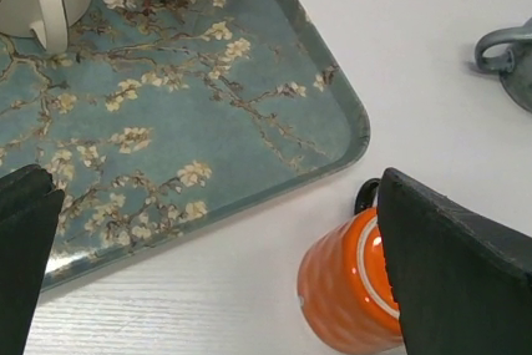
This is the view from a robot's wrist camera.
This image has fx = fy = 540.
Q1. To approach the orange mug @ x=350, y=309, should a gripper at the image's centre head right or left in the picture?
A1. right

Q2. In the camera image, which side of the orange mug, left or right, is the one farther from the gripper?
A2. right

